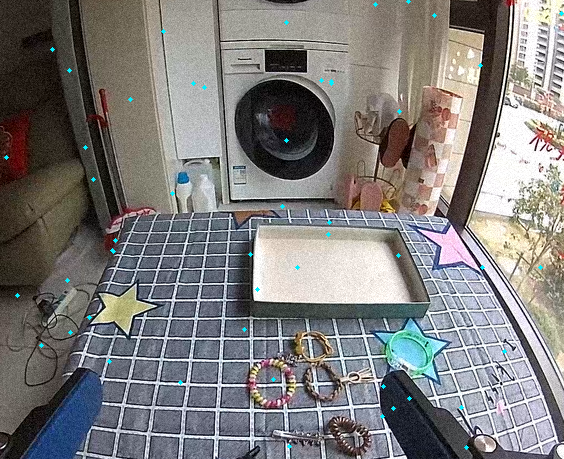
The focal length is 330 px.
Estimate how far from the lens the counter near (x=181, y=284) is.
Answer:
about 21.8 inches
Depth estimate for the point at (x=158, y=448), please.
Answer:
about 12.3 inches
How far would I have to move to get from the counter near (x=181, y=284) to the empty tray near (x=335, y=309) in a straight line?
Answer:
about 10.5 inches
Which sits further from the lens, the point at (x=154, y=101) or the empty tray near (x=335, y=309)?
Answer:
the point at (x=154, y=101)
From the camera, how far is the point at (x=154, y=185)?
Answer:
about 54.8 inches
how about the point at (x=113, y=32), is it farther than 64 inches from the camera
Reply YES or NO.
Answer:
NO
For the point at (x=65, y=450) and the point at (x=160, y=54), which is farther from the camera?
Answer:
the point at (x=160, y=54)
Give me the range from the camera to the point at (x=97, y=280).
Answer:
about 51.4 inches
